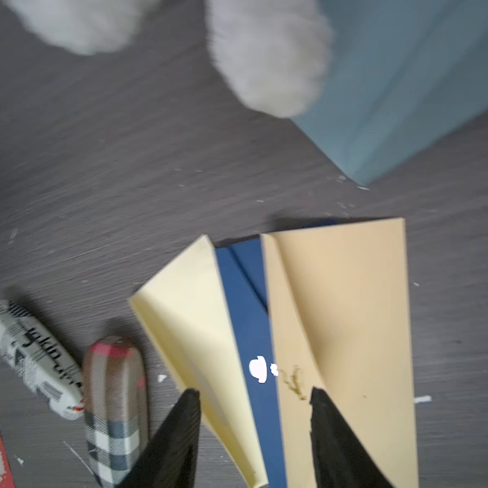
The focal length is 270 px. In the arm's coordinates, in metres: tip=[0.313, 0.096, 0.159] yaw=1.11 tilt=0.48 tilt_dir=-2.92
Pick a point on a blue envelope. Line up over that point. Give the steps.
Blue envelope: at (251, 304)
Going straight down, the gripper lands at: (315, 293)
Error right in the picture ≈ -0.056 m
Error up in the picture ≈ -0.012 m
Picture right, in the arm's axes = (cos(yaw), sin(yaw)) = (cos(1.11), sin(1.11)) = (0.445, 0.896)
Picture up, in the arm's axes = (-sin(yaw), cos(yaw)) = (-0.896, 0.445)
Move = error right * picture right + error up * picture up = -0.056 * (0.445, 0.896) + (-0.012) * (-0.896, 0.445) = (-0.014, -0.056) m
New position = tip + move = (0.313, 0.096) + (-0.014, -0.056) = (0.299, 0.040) m
Length of the move = sqrt((-0.014)^2 + (-0.056)^2) = 0.058 m
Lined up before the move (within 0.02 m)? 0.058 >= 0.02, so no
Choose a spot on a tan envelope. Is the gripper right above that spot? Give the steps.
Tan envelope: at (348, 316)
Going straight down, the gripper lands at: (315, 293)
Error right in the picture ≈ 0.028 m
Error up in the picture ≈ -0.015 m
Picture right, in the arm's axes = (cos(yaw), sin(yaw)) = (cos(1.11), sin(1.11)) = (0.445, 0.896)
Picture up, in the arm's axes = (-sin(yaw), cos(yaw)) = (-0.896, 0.445)
Move = error right * picture right + error up * picture up = 0.028 * (0.445, 0.896) + (-0.015) * (-0.896, 0.445) = (0.026, 0.018) m
New position = tip + move = (0.313, 0.096) + (0.026, 0.018) = (0.339, 0.114) m
Length of the move = sqrt(0.026^2 + 0.018^2) = 0.032 m
Lined up (within 0.02 m)? 0.032 >= 0.02, so no
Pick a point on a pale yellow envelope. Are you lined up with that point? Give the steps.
Pale yellow envelope: at (196, 321)
Going straight down, the gripper lands at: (315, 293)
Error right in the picture ≈ -0.115 m
Error up in the picture ≈ -0.035 m
Picture right, in the arm's axes = (cos(yaw), sin(yaw)) = (cos(1.11), sin(1.11)) = (0.445, 0.896)
Picture up, in the arm's axes = (-sin(yaw), cos(yaw)) = (-0.896, 0.445)
Move = error right * picture right + error up * picture up = -0.115 * (0.445, 0.896) + (-0.035) * (-0.896, 0.445) = (-0.020, -0.119) m
New position = tip + move = (0.313, 0.096) + (-0.020, -0.119) = (0.293, -0.023) m
Length of the move = sqrt((-0.020)^2 + (-0.119)^2) = 0.121 m
Lined up (within 0.02 m)? 0.121 >= 0.02, so no
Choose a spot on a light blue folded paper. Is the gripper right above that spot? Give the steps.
Light blue folded paper: at (433, 76)
Going straight down, the gripper lands at: (315, 293)
Error right in the picture ≈ 0.080 m
Error up in the picture ≈ 0.155 m
Picture right, in the arm's axes = (cos(yaw), sin(yaw)) = (cos(1.11), sin(1.11)) = (0.445, 0.896)
Picture up, in the arm's axes = (-sin(yaw), cos(yaw)) = (-0.896, 0.445)
Move = error right * picture right + error up * picture up = 0.080 * (0.445, 0.896) + 0.155 * (-0.896, 0.445) = (-0.103, 0.141) m
New position = tip + move = (0.313, 0.096) + (-0.103, 0.141) = (0.210, 0.237) m
Length of the move = sqrt((-0.103)^2 + 0.141^2) = 0.175 m
Lined up (within 0.02 m)? 0.175 >= 0.02, so no
